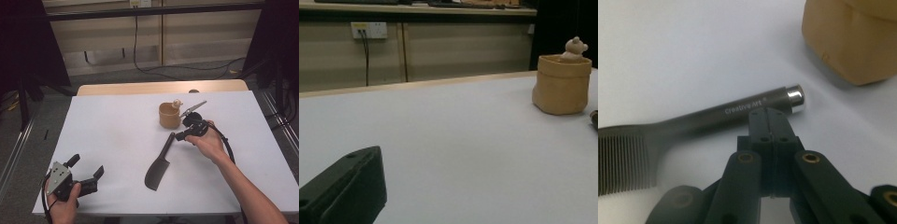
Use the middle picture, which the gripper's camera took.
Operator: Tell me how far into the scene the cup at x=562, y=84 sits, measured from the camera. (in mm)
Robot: about 353 mm
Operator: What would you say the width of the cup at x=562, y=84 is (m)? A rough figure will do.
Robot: about 0.07 m
